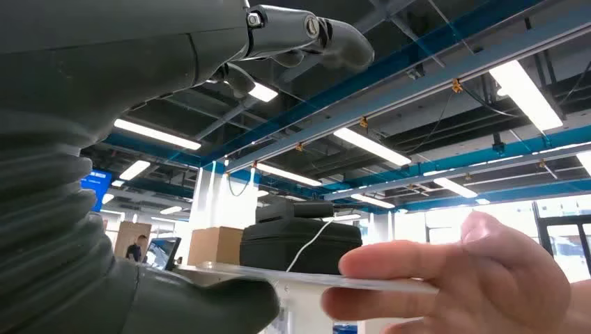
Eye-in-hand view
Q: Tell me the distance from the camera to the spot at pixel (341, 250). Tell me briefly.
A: Around 0.617 m.
